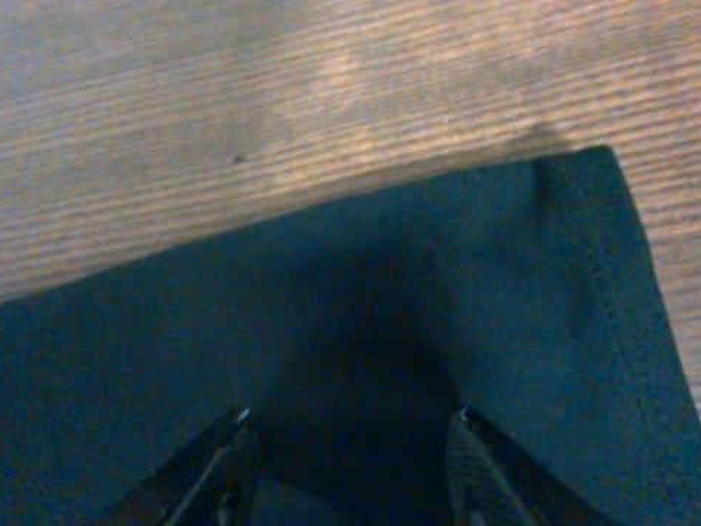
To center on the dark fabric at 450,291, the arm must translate right.
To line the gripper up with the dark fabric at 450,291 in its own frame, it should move 0.9 in to the right and 0.9 in up.
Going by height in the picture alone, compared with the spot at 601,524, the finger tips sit higher.
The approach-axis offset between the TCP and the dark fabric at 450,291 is 0.8 in.
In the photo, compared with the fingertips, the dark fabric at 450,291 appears higher.
